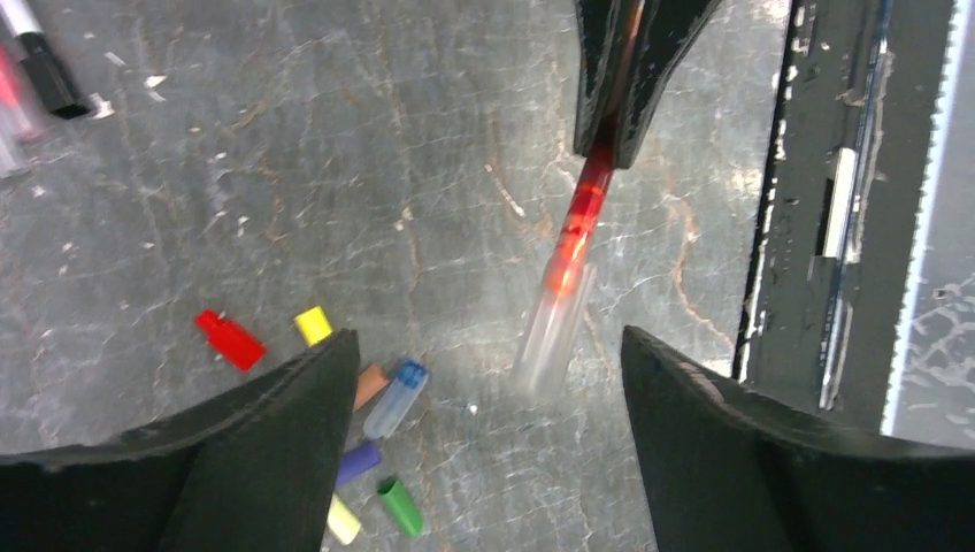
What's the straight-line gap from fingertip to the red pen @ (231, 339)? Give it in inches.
5.8

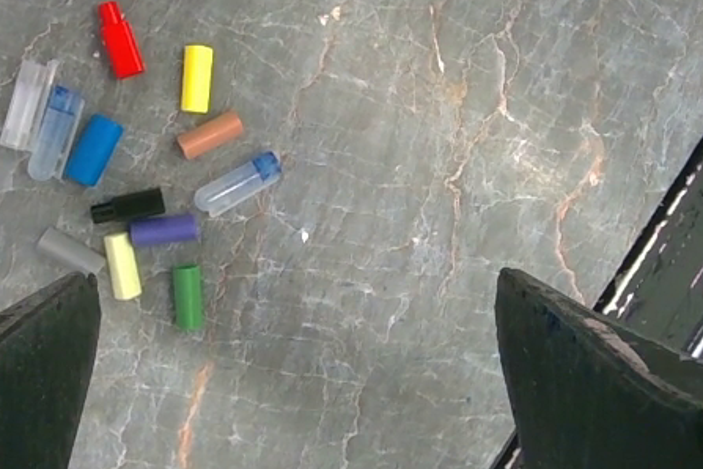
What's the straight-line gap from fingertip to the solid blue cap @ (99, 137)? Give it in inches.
7.3

